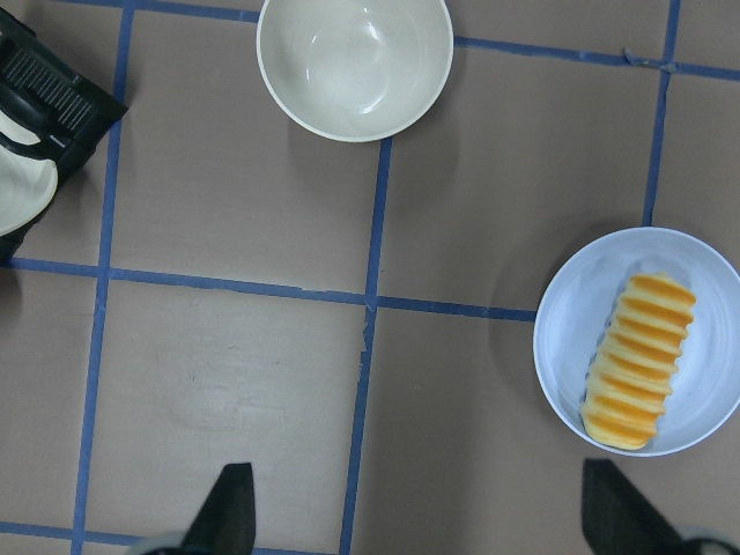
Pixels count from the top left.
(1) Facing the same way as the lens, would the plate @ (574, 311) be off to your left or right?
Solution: right
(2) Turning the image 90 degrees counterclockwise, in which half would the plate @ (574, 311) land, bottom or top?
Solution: top
